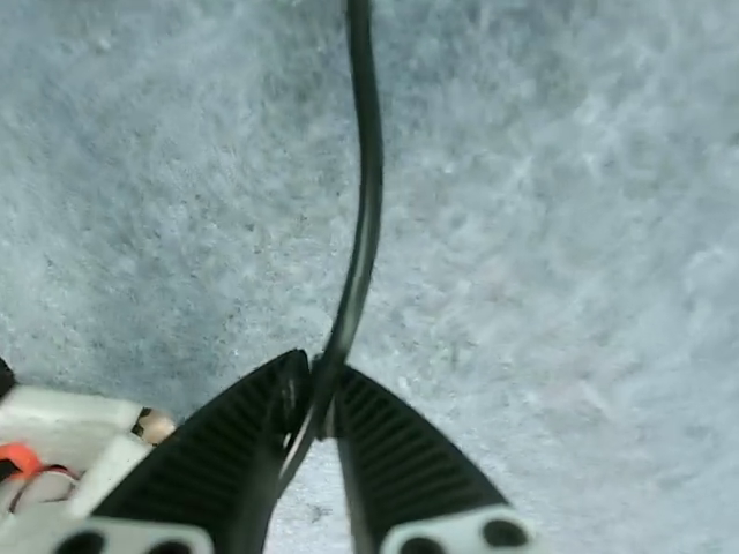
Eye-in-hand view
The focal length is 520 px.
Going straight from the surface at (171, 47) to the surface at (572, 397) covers 0.184 m.
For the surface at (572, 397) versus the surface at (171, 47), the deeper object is the surface at (572, 397).
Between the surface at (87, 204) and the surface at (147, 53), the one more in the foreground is the surface at (147, 53).
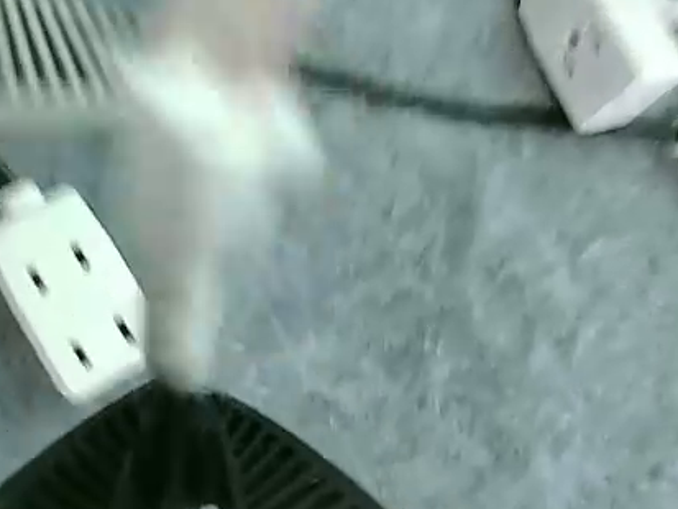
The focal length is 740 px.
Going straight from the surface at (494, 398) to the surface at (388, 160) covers 0.082 m.
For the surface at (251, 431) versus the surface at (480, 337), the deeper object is the surface at (480, 337).
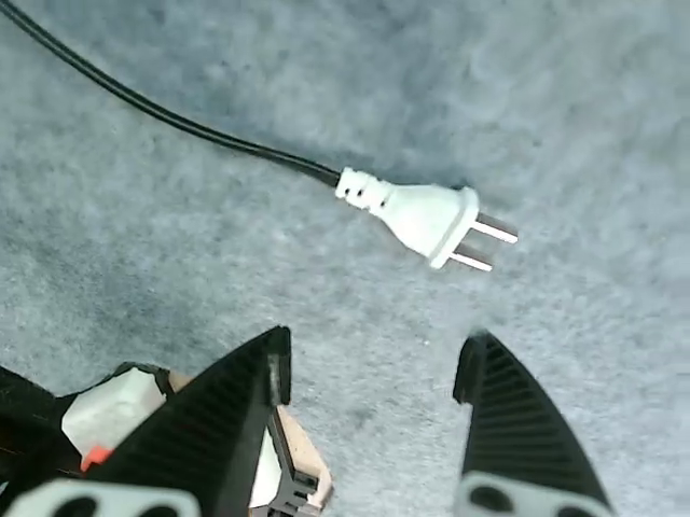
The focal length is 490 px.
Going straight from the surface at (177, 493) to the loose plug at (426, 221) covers 0.094 m.
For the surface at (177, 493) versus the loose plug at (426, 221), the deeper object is the loose plug at (426, 221).
